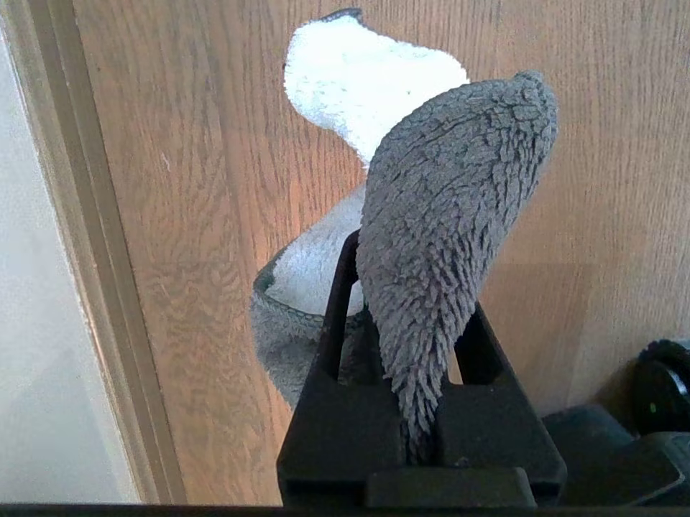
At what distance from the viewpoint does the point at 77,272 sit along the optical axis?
0.428m

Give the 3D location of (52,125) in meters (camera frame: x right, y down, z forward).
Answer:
(-0.238, -0.108, 0.384)

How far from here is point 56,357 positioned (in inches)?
16.07

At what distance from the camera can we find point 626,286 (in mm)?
494

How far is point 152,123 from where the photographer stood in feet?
1.450

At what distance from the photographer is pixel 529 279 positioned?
496 mm

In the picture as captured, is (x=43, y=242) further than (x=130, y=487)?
No

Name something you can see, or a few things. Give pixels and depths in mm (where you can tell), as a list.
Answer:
- cloth [456, 200]
- floor [217, 215]: 476 mm

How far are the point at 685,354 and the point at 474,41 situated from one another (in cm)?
36.1

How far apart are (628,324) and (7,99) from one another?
616mm

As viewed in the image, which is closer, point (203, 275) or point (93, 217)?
point (93, 217)

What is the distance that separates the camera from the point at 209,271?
0.502 metres

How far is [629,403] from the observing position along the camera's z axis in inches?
20.94

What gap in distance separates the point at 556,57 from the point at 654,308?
11.50 inches

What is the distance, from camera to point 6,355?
1.160ft

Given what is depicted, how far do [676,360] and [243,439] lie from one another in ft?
1.634

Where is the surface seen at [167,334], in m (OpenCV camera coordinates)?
(-0.202, 0.087, 0.534)

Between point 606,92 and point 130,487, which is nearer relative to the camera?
point 606,92
